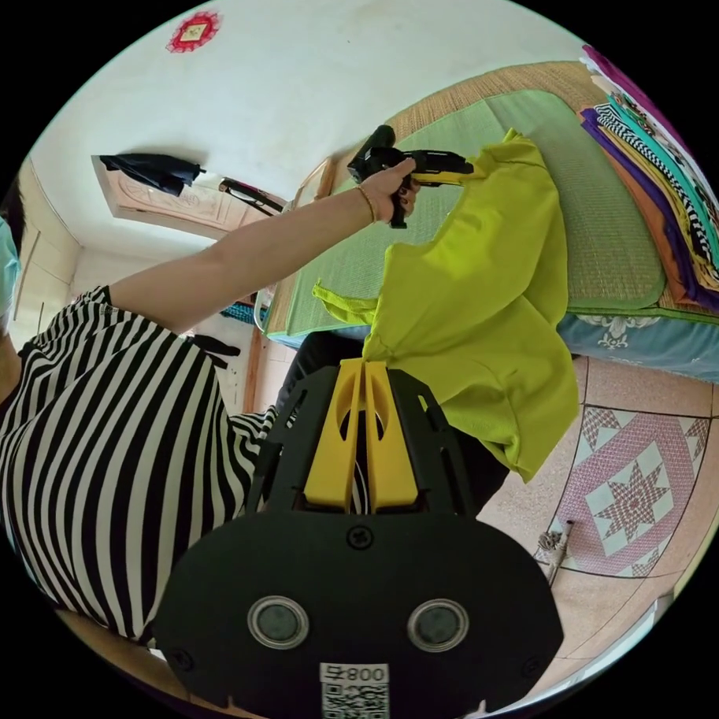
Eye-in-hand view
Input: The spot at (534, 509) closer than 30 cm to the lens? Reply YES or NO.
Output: NO
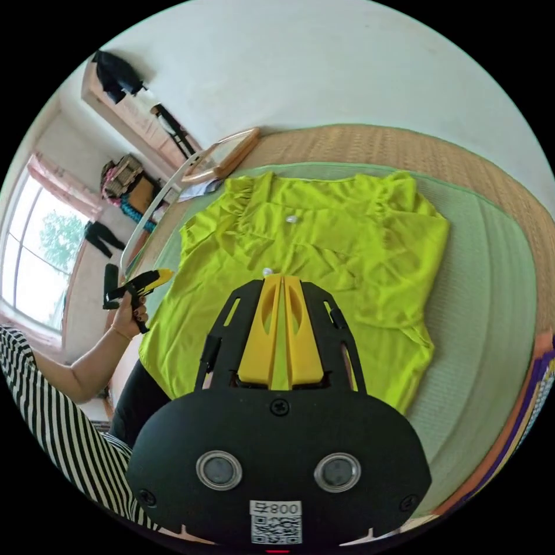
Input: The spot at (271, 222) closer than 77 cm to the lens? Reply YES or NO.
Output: YES
